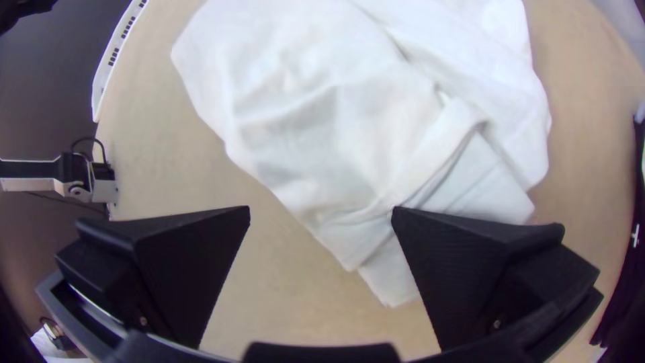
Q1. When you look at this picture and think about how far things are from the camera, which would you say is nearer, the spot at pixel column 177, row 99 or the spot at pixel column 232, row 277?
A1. spot at pixel column 232, row 277

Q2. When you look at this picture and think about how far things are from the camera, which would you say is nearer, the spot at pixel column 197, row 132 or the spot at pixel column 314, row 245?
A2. spot at pixel column 314, row 245

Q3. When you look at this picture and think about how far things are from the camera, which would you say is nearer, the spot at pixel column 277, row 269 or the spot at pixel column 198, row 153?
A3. spot at pixel column 277, row 269

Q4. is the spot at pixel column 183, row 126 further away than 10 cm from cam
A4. Yes

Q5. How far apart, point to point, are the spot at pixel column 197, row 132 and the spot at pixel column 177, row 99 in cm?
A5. 7.6

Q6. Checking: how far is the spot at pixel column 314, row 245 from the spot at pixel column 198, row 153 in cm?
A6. 16.3

